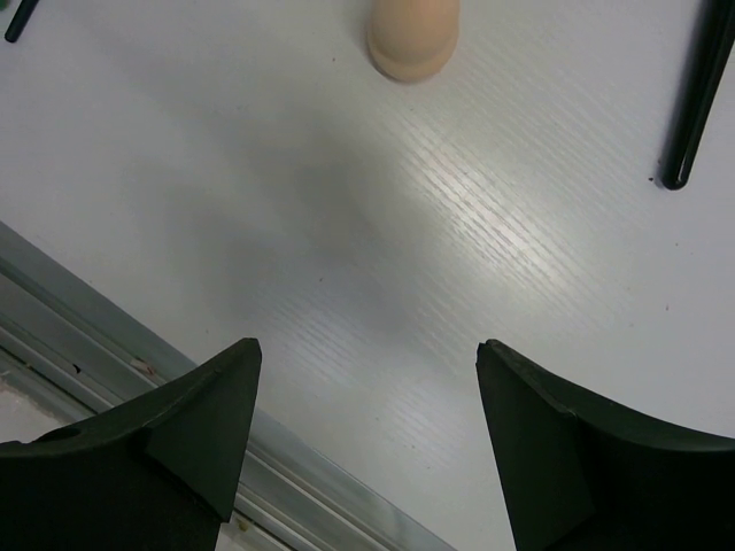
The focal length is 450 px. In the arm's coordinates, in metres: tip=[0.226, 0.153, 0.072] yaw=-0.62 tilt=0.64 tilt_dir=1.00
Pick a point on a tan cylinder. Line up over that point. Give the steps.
Tan cylinder: at (411, 33)
Where the gripper would land: (375, 285)
Offset right in the picture ~ 0.016 m
Offset up in the picture ~ 0.108 m
Picture right, in the arm's axes = (cos(yaw), sin(yaw)) = (cos(-0.62), sin(-0.62)) = (0.814, -0.581)
Picture up, in the arm's axes = (-sin(yaw), cos(yaw)) = (0.581, 0.814)
Move = offset right * picture right + offset up * picture up = 0.016 * (0.814, -0.581) + 0.108 * (0.581, 0.814) = (0.076, 0.079) m
Target = tip + move = (0.226, 0.153) + (0.076, 0.079) = (0.302, 0.232) m
Distance to move = sqrt(0.076**2 + 0.079**2) = 0.110 m
Lined up before the move (within 0.02 m)? 0.110 >= 0.02, so no
